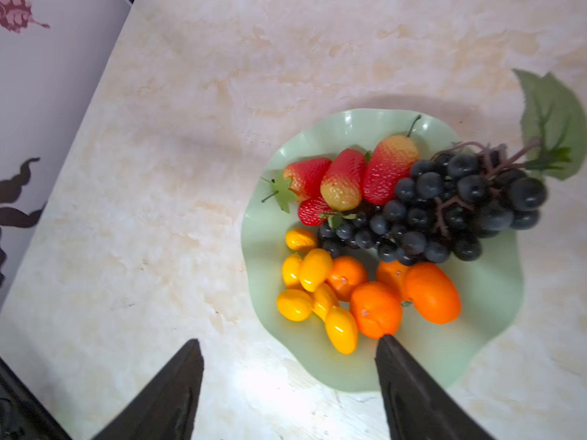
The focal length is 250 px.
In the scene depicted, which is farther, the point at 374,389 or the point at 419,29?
the point at 419,29

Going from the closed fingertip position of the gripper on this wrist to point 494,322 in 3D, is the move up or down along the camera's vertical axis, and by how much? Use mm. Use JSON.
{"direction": "down", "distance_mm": 19}

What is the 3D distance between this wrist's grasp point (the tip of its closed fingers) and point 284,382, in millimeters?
211

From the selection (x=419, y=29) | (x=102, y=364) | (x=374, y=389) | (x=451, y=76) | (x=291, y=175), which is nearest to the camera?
(x=374, y=389)

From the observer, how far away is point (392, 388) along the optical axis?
3.39 inches

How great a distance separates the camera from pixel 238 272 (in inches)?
12.26

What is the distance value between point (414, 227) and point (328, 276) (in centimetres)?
8.5

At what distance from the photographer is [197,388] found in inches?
3.60

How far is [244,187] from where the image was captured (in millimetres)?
331

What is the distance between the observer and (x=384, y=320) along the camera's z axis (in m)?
0.203

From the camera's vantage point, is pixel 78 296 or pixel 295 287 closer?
pixel 295 287

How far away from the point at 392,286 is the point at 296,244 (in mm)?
99

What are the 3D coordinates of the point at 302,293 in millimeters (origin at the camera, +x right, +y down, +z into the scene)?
(8, 62, 228)

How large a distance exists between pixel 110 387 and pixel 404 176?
0.445 m

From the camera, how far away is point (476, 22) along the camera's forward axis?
272 mm

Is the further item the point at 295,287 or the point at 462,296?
the point at 295,287

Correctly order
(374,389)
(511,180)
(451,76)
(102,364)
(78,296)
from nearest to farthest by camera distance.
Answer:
(511,180) < (374,389) < (451,76) < (102,364) < (78,296)

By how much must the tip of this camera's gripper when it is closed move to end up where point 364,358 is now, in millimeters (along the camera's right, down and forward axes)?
(60, 59, 111)

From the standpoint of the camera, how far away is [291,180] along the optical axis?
0.758 feet

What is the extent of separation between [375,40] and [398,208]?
232 mm

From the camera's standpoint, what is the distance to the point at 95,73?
52.6 centimetres

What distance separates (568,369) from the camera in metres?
0.205

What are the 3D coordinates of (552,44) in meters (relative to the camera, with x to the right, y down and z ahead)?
(0.261, -0.166, 0.245)

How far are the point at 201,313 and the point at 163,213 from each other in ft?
0.499

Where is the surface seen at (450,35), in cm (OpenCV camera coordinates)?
(18.1, -20.0, 27.9)

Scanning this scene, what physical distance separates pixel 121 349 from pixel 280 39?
0.476 metres

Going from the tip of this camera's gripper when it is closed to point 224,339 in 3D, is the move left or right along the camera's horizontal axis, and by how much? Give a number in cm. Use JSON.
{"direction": "left", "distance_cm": 8.1}
